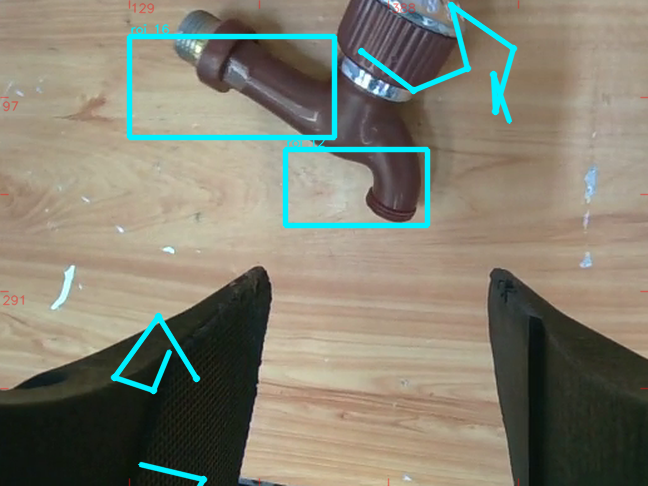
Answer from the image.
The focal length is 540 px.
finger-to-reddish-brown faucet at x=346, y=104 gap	3 inches
